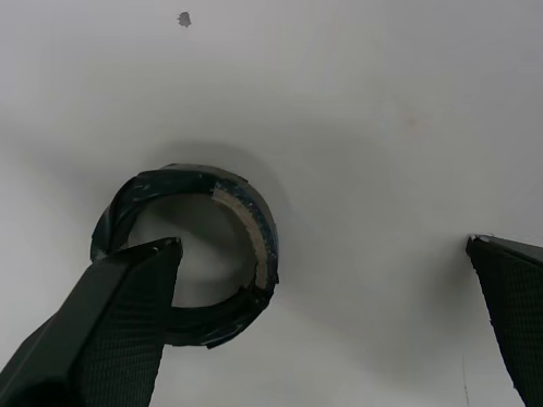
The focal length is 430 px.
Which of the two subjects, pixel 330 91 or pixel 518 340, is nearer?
pixel 518 340

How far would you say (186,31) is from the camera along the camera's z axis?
10.3cm

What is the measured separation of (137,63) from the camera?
10.5 centimetres

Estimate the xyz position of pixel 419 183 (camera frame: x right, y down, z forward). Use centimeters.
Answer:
(3.6, -0.5, 10.4)

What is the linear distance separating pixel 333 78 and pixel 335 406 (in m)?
0.09

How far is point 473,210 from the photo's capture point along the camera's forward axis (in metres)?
0.10

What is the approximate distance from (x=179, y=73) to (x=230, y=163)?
0.03m

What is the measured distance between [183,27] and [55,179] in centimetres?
5.1

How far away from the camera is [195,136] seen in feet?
0.35

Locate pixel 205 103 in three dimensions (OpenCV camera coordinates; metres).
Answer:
(-0.016, -0.024, 0.105)

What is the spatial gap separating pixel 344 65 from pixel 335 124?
1.4 cm

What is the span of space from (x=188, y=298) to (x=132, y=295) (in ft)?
0.14

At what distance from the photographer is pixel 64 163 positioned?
112 millimetres

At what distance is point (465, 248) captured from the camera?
105 mm

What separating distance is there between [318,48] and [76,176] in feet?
0.23

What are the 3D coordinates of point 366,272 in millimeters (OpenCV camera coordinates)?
(25, 18, 110)

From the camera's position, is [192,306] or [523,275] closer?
[523,275]

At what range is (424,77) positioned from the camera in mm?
99

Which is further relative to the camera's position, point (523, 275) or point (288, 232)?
point (288, 232)

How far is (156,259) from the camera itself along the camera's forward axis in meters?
0.09

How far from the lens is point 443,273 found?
10.7cm
